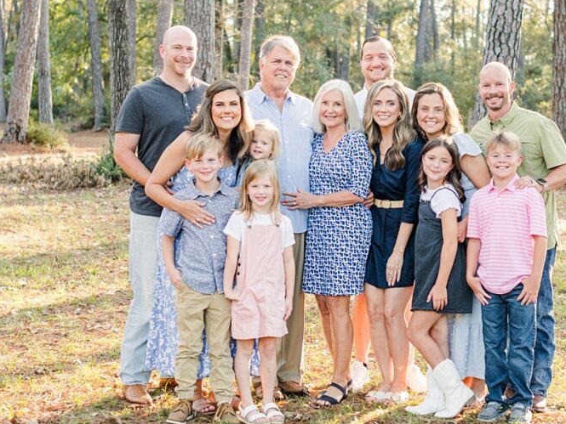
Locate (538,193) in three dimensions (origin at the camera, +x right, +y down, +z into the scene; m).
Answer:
(1.42, -0.10, 4.49)

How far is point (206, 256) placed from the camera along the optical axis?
461cm

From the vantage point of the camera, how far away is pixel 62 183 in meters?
14.0

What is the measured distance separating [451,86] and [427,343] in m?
28.1

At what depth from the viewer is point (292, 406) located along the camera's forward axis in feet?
16.1

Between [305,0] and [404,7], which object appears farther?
[404,7]

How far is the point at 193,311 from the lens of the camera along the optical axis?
15.1 ft

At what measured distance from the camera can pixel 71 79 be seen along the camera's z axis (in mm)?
35494

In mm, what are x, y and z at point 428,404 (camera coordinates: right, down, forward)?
(835, 1109, 4712)

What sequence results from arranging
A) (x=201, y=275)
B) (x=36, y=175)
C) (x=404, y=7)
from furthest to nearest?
(x=404, y=7) > (x=36, y=175) > (x=201, y=275)

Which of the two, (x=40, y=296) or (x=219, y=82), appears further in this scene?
(x=40, y=296)

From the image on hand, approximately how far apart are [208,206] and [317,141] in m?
0.81

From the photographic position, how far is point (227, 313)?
464 cm

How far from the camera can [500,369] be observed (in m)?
4.59

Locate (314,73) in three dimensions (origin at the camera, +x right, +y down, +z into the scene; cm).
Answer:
(116, -511, 3023)

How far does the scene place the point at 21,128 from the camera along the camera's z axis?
2056 cm

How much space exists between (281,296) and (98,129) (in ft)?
96.7

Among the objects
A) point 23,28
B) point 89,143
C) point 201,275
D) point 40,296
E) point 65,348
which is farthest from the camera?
point 89,143

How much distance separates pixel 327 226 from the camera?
486cm

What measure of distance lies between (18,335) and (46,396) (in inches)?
57.5

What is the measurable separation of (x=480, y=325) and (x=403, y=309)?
462 mm

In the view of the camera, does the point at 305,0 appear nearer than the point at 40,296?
No

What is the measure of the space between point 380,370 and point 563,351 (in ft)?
5.39
